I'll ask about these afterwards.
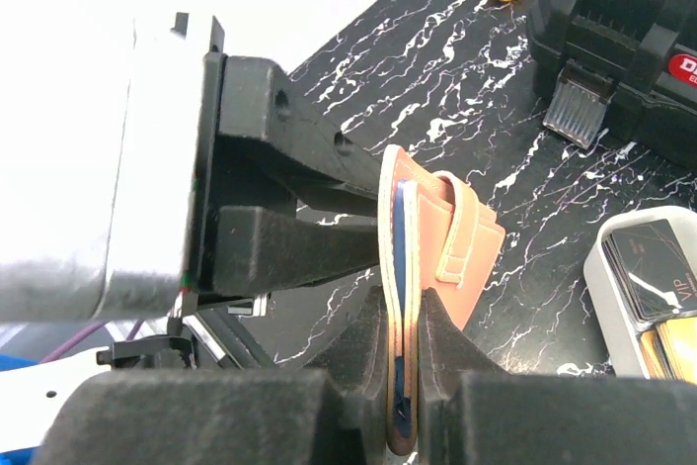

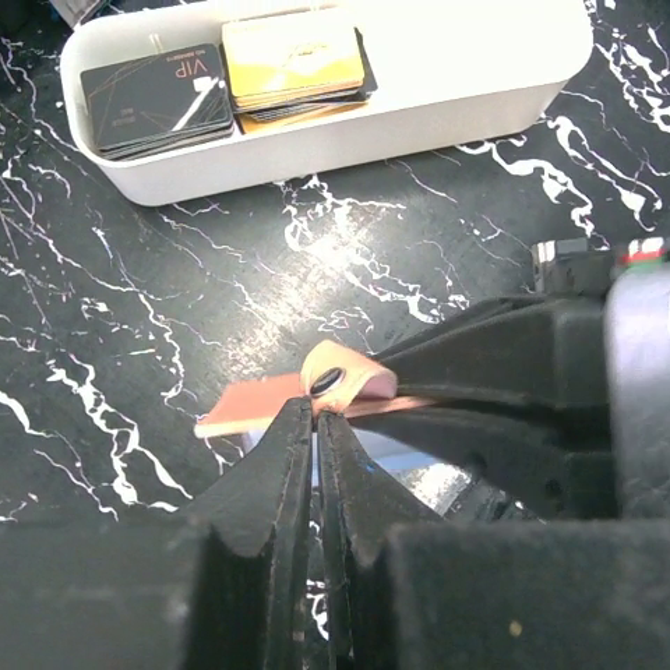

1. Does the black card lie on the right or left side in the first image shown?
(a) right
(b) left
a
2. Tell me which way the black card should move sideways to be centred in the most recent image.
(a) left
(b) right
b
